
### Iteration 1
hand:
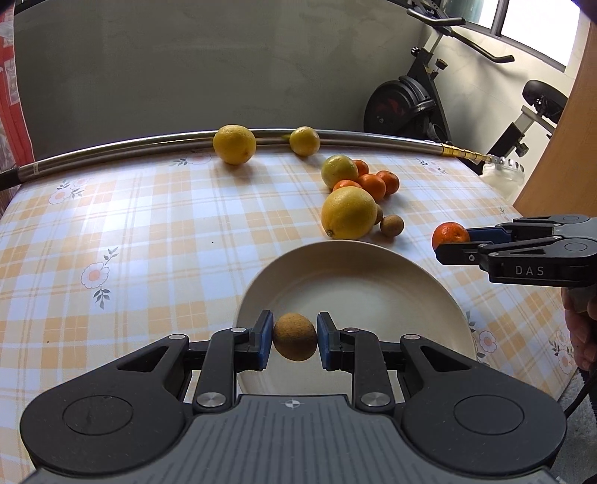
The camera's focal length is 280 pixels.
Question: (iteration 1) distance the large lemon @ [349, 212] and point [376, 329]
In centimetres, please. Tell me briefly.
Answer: Around 11.2 centimetres, point to point.

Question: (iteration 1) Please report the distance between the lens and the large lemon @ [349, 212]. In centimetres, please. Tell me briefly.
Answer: Around 26.3 centimetres.


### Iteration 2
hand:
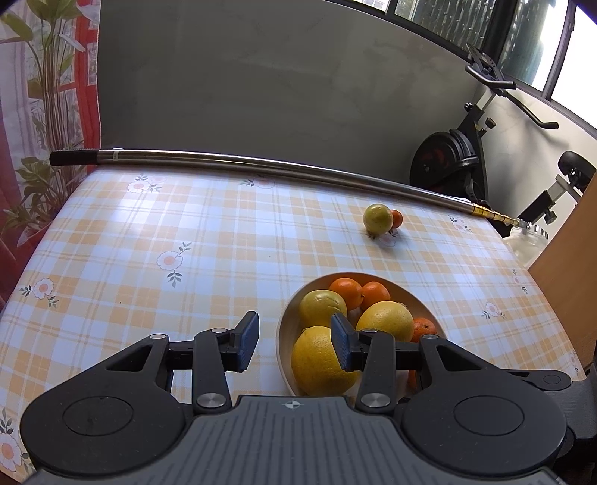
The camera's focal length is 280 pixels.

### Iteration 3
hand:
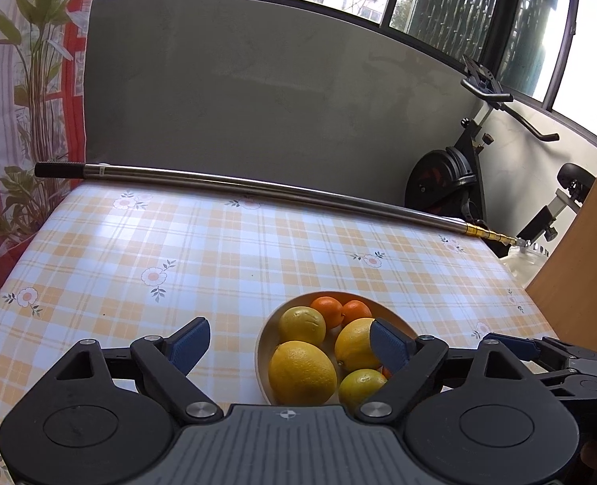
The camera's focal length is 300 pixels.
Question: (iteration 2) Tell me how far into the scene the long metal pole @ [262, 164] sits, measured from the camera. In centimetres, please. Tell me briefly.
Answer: It's 48.0 centimetres away.

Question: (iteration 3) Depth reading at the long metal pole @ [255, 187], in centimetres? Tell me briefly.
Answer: I'd estimate 52.2 centimetres.

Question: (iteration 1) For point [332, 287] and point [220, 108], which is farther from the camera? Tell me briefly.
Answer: Point [220, 108] is further away.

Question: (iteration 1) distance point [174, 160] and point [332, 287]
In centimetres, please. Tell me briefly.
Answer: approx 29.2 centimetres

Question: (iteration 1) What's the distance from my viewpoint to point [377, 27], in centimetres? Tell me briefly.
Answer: Point [377, 27] sits about 108.6 centimetres away.

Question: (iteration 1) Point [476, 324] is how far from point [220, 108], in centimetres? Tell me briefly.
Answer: They're about 139.3 centimetres apart.

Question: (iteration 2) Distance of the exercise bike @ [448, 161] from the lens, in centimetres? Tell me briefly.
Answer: 118.2 centimetres or so.

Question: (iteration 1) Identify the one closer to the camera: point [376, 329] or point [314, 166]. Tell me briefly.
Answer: Looks like point [376, 329].

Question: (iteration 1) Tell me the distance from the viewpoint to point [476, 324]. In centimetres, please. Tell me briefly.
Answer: Point [476, 324] sits about 24.1 centimetres away.

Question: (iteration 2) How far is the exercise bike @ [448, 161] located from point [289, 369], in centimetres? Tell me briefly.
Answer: They're about 134.8 centimetres apart.

